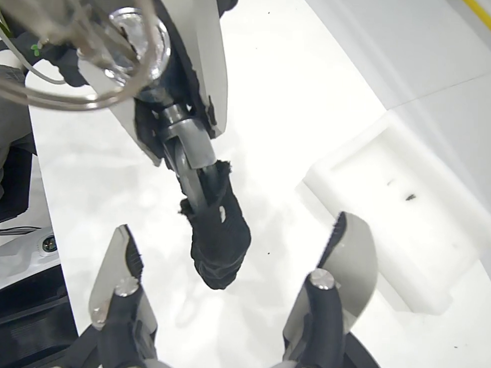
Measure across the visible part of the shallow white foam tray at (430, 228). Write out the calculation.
True span ≈ 25.9 cm
Opposite edges: (346, 143), (462, 275)
Apparent span = √((462 - 346)² + (275 - 143)²) = 176 px
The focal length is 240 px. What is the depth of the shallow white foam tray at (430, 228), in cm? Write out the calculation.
Depth = focal length · true span / apparent span = 240 · 25.9 / 176 = 35.3 cm
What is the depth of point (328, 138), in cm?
40.0
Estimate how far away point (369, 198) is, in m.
0.36
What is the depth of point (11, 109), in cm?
45.4
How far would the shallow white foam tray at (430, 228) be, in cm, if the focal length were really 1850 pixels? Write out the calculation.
Depth = focal length · true span / apparent span = 1850 · 25.9 / 176 = 272.2 cm
